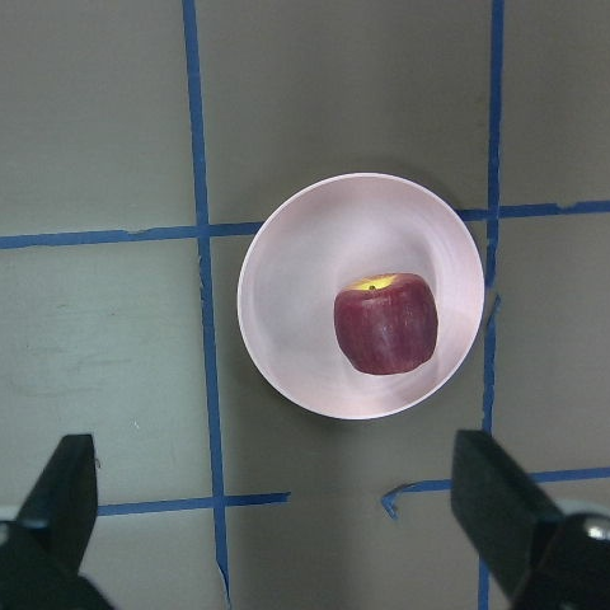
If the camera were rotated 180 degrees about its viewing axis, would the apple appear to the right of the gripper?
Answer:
no
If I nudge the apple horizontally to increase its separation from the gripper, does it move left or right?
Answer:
right
